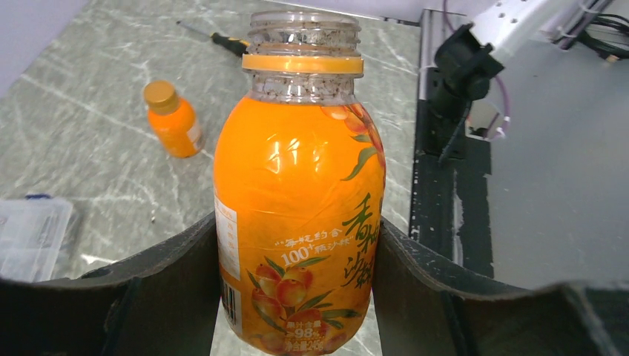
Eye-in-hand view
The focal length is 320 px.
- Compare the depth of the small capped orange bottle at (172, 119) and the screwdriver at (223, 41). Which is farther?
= screwdriver
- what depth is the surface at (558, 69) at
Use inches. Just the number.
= 25.3
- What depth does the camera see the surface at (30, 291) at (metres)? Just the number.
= 0.043
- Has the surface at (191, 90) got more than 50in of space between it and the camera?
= No.
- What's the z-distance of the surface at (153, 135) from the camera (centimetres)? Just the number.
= 52.1
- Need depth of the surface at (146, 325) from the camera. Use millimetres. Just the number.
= 72
